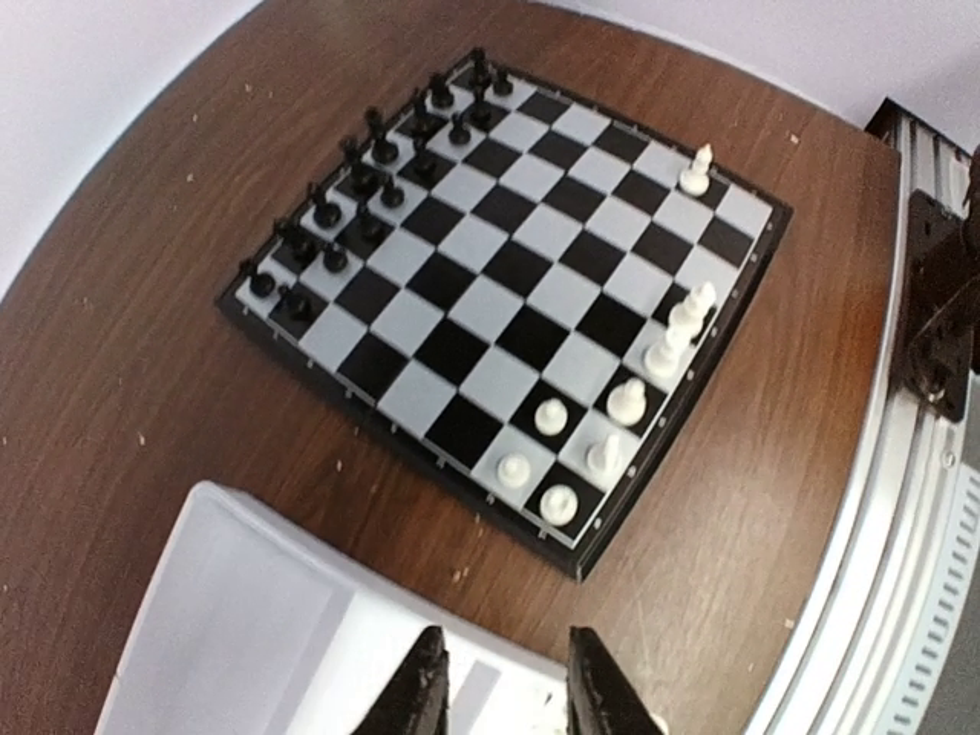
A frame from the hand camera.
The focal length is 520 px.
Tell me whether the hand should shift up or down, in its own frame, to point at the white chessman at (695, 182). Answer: Up.
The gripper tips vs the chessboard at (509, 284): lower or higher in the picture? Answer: Lower.
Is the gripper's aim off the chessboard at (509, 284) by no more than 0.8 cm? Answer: No.
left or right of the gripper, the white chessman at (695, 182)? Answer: Right.
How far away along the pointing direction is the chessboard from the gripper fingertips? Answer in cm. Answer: 22.6 cm.
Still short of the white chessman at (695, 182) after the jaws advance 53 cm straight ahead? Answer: No.
